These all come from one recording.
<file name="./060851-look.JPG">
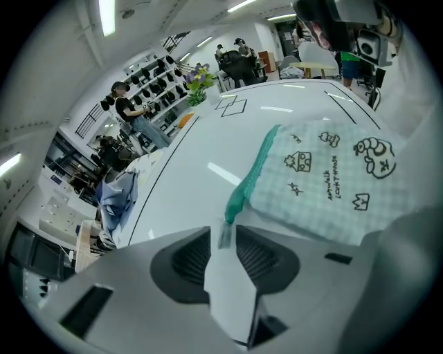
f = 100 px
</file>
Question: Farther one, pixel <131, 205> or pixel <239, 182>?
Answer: pixel <131, 205>

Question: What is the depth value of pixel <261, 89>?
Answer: about 30.4 cm

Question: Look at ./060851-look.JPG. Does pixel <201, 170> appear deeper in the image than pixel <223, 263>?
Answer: yes

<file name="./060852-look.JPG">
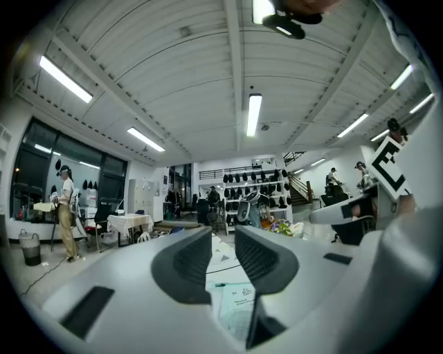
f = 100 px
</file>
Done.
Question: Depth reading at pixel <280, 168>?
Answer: about 332.7 cm

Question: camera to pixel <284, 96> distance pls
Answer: about 157.8 cm

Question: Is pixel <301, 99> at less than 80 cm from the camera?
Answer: no

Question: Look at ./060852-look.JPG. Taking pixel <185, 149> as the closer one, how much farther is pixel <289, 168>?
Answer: about 260.1 cm

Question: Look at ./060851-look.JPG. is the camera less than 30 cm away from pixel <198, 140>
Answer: yes

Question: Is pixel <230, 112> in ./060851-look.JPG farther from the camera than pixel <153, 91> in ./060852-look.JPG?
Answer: no

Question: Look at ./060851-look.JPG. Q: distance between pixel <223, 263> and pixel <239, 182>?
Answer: about 10.5 cm

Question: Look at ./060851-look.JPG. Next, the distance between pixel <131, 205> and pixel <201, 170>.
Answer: about 55.0 cm

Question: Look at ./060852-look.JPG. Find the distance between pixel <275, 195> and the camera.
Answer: about 289.2 cm

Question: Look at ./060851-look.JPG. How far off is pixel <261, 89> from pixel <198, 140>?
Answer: about 30.8 cm

